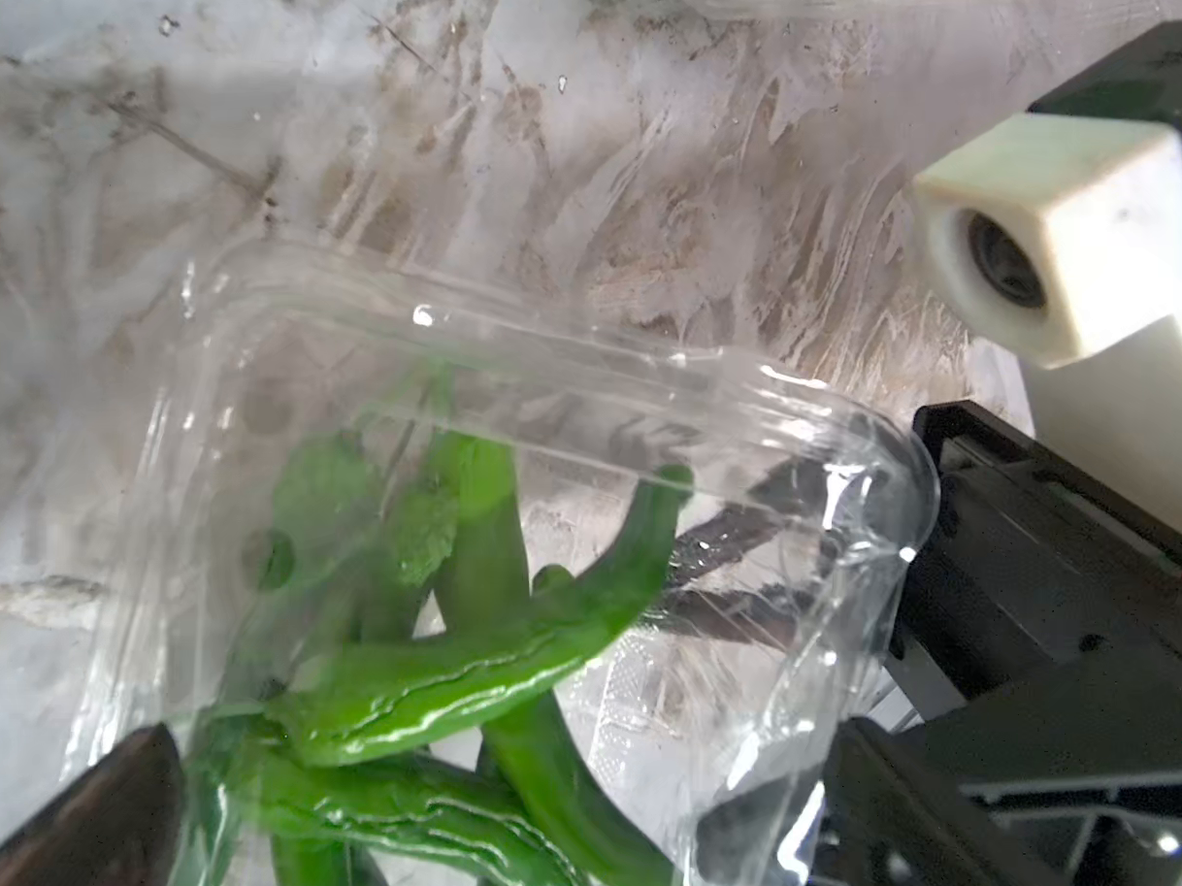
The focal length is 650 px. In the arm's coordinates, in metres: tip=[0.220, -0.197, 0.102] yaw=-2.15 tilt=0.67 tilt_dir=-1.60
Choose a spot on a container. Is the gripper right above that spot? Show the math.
Container: pixel (317, 344)
Going straight down, the gripper lands at: (316, 548)
Offset right in the image ≈ 0.002 m
Offset up in the image ≈ 0.049 m
Image right, in the arm's axes = (cos(yaw), sin(yaw)) = (cos(-2.15), sin(-2.15)) = (-0.547, -0.837)
Image up, in the arm's axes = (-sin(yaw), cos(yaw)) = (0.837, -0.547)
Move = offset right × image right + offset up × image up = 0.002 × (-0.547, -0.837) + 0.049 × (0.837, -0.547) = (0.040, -0.028) m
Goal = tip + move = (0.220, -0.197) + (0.040, -0.028) = (0.260, -0.225) m
Length of the move = √(0.040² + (-0.028)²) = 0.049 m
Lined up (within 0.02 m)? 0.049 ≥ 0.02, so no
